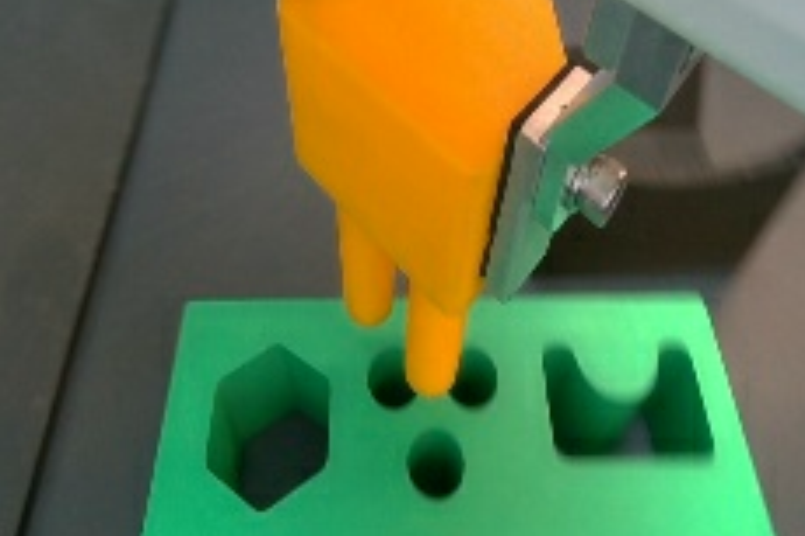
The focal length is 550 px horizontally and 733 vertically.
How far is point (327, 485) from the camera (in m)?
0.210
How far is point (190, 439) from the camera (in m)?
0.219
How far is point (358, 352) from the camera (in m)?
0.234
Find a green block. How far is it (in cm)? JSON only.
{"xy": [519, 509], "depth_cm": 20.4}
